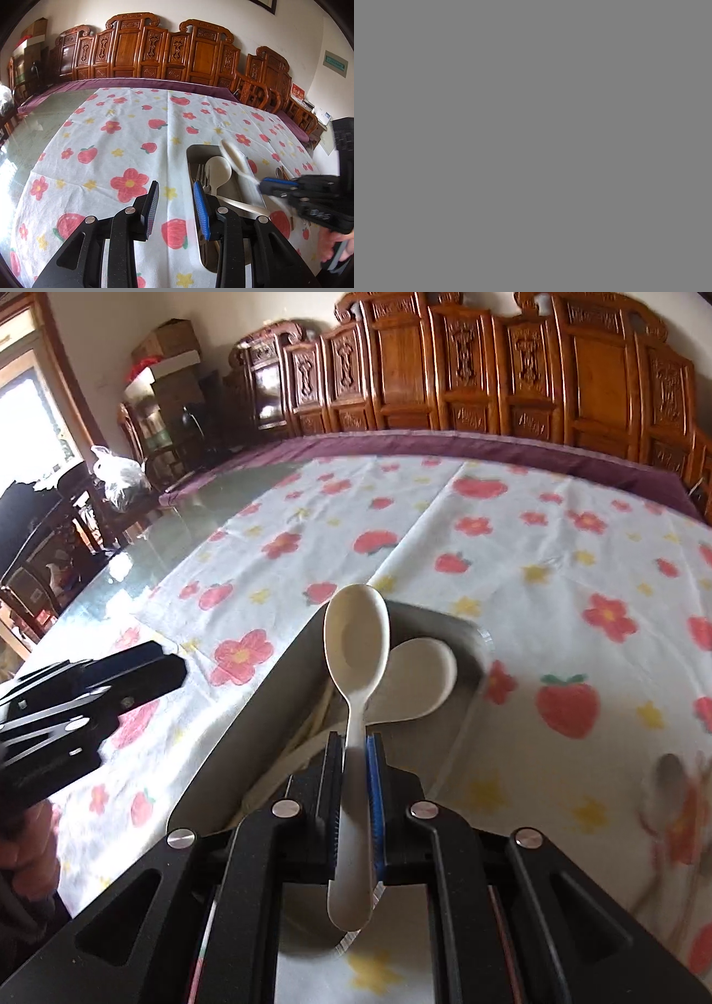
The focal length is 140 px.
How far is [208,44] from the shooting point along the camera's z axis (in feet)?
3.043

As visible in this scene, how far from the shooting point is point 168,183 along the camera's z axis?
0.790 ft

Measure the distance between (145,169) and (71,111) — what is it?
0.379 m

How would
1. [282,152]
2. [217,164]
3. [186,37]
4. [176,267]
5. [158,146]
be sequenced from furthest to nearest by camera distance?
[186,37] → [282,152] → [158,146] → [217,164] → [176,267]

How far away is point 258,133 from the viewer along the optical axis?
43.6cm

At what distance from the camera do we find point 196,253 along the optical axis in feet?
0.395

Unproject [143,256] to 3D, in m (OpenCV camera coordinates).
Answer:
(-0.047, 0.147, 0.143)

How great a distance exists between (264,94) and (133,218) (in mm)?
1008

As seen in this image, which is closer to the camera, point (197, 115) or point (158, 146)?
point (158, 146)

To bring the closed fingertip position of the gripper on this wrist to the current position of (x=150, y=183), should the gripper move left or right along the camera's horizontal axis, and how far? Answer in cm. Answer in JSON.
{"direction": "left", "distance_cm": 4.6}

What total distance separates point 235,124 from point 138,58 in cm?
104.6

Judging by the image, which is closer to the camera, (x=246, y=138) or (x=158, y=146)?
(x=158, y=146)

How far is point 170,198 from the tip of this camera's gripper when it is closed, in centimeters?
10.1

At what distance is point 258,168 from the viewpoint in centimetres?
30.3

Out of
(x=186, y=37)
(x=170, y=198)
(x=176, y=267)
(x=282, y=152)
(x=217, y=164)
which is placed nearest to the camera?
(x=176, y=267)

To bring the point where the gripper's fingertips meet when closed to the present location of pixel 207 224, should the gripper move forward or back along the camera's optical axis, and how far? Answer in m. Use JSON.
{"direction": "back", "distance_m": 0.058}

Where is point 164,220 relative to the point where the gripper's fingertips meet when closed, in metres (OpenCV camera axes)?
(-0.020, 0.073, 0.059)

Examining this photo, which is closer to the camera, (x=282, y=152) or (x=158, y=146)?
(x=158, y=146)

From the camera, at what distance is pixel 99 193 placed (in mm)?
200

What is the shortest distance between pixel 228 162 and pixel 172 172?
0.361ft

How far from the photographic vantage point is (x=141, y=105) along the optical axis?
0.432 metres

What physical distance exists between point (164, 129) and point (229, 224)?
31.0 centimetres

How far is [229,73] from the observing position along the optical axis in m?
1.073

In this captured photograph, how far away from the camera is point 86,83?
2.868 ft

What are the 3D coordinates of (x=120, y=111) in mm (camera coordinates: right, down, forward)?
(-178, -126, 394)

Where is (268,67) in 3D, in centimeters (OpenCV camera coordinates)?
(98.5, -89.7, 100.2)

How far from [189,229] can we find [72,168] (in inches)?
9.79
